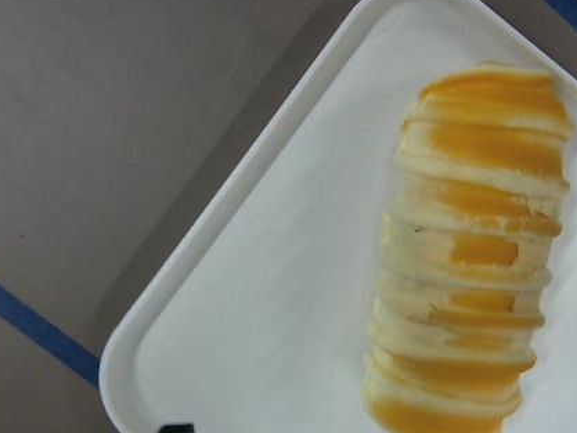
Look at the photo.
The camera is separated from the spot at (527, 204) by 22.3 cm.
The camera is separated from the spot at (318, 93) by 25.4 cm.
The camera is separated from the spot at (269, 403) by 27.4 cm.
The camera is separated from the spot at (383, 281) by 24.4 cm.
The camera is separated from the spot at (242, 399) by 27.3 cm.
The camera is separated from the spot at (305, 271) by 26.6 cm.
